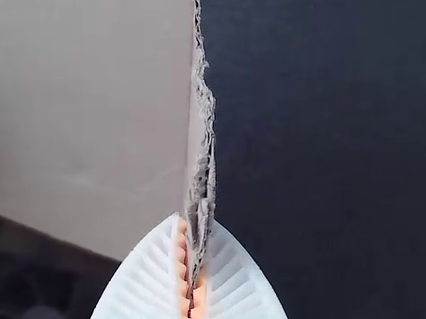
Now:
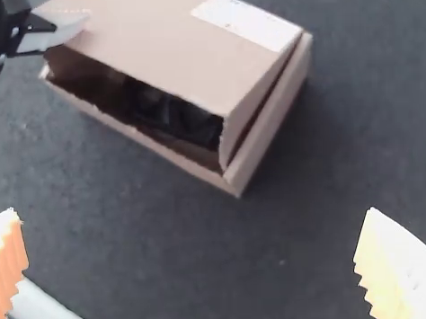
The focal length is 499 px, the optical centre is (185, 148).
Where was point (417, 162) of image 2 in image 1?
out of view
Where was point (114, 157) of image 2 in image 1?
out of view
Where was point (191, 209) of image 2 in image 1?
out of view
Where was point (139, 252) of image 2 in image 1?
out of view
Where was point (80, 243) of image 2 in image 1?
out of view
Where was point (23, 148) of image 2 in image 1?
out of view
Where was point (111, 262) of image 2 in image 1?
out of view
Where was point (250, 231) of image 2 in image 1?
out of view
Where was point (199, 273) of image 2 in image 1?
out of view
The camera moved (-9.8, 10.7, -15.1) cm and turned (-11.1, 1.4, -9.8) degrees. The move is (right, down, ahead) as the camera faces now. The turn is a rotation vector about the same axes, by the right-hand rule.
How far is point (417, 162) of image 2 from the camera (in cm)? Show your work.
Same point in image 1: out of view, so can't triangulate
Estimated depth ≈ 39.8 cm
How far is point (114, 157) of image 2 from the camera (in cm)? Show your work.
Same point in image 1: out of view, so can't triangulate
Estimated depth ≈ 44.6 cm
